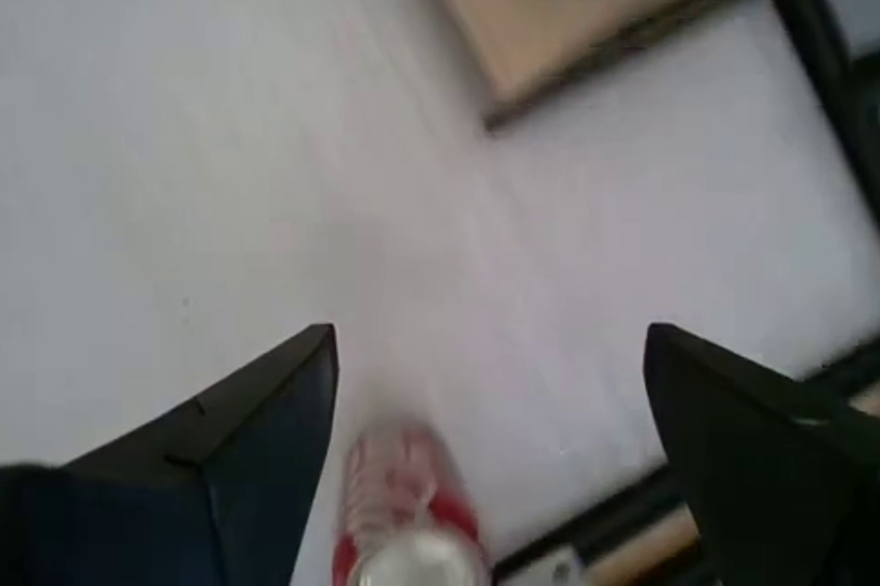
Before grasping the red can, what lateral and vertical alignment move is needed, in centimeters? left 2.2 cm; down 12.0 cm
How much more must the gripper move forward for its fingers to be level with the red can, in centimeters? approximately 7.8 cm
